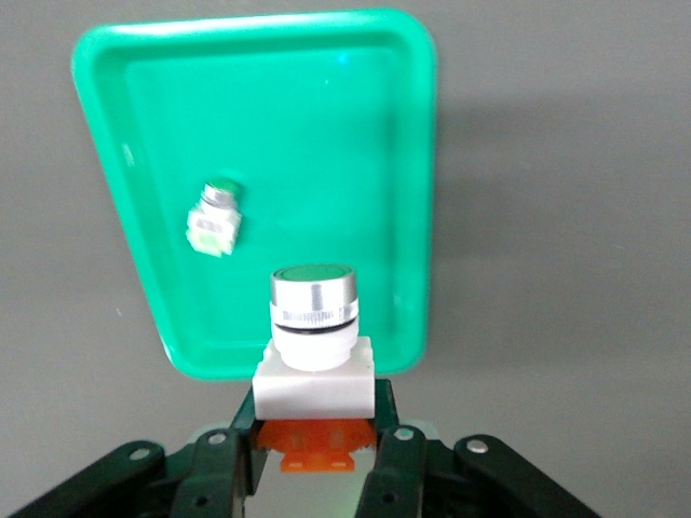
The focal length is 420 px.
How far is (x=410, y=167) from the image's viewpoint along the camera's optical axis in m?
0.34

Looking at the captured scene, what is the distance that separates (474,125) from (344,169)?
4.48 inches

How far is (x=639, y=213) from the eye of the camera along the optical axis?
0.38 meters

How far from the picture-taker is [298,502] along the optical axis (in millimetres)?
598

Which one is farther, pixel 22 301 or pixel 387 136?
pixel 22 301

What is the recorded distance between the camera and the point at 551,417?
0.51 meters

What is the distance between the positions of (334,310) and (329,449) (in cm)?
4.4

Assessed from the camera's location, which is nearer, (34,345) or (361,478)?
(34,345)

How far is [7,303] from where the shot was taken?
432 mm

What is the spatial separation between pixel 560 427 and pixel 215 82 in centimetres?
54.6

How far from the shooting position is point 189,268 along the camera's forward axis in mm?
410

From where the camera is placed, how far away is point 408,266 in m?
0.38

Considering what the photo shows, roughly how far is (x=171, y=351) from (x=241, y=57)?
0.951ft

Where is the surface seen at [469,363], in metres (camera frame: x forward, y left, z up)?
(0.470, -0.136, -0.112)

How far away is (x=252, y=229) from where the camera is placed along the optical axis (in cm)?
39.0

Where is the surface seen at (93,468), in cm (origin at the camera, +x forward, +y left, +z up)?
(10.3, 6.3, -5.1)

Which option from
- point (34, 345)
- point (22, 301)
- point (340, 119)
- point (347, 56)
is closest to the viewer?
point (347, 56)

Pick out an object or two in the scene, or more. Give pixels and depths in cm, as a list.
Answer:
- white-bodied button [314,335]: 12.7 cm
